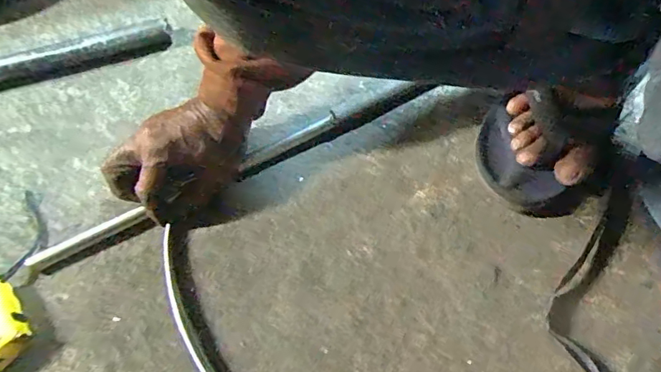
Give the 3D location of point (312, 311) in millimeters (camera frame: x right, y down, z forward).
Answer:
(-12, 110, 441)

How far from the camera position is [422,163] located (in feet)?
1.618

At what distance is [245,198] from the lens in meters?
0.490

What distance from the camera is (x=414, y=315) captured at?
0.426m

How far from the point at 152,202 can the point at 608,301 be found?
0.414 m

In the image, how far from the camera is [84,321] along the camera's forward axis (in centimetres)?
46.4

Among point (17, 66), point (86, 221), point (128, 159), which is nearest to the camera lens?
point (128, 159)

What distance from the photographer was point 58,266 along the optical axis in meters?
0.488

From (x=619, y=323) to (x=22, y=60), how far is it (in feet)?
2.163

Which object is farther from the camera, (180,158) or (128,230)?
(128,230)

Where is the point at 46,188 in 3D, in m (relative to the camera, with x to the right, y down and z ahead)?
(-0.271, 0.002, 0.535)

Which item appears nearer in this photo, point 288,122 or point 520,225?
point 520,225

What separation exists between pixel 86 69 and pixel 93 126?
7.8 cm

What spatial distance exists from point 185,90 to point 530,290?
0.424m

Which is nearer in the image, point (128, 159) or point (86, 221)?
point (128, 159)

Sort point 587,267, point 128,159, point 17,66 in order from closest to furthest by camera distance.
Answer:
point 587,267 → point 128,159 → point 17,66

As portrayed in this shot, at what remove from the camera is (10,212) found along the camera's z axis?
0.526 metres

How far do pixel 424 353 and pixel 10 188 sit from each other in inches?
16.91

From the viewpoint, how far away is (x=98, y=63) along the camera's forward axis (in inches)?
23.37

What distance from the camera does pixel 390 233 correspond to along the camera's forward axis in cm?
46.6

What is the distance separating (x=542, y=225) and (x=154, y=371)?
0.363 metres

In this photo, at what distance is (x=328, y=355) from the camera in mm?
422

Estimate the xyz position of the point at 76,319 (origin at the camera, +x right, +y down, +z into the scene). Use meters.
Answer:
(-0.210, 0.114, 0.465)
